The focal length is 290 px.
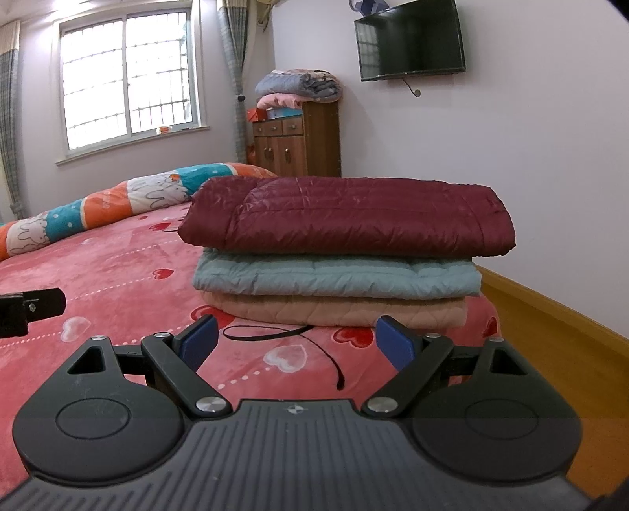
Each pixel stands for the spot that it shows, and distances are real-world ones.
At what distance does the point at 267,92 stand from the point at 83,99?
1.570 meters

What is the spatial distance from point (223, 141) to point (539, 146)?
2.226m

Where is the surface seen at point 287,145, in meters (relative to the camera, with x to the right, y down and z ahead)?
(-0.118, -0.701, 1.768)

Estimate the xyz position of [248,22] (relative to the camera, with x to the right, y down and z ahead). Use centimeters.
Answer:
(-48.9, -195.6, 183.7)

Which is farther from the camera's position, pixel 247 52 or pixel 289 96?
pixel 247 52

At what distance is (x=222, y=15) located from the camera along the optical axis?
1698 mm

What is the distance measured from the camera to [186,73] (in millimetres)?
1972

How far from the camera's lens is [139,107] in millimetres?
1889

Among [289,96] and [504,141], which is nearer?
[504,141]

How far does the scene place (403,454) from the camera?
46 mm

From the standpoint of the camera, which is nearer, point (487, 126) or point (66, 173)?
point (487, 126)

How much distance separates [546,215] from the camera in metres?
0.830

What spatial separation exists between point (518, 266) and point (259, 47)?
2.441m

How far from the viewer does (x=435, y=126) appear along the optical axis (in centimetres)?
115.7

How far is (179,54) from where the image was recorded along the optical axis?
187.9 cm

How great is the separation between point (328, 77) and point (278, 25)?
104.7 cm

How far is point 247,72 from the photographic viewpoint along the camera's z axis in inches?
80.62

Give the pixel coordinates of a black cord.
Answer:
[274, 334]

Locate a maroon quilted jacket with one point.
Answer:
(346, 216)
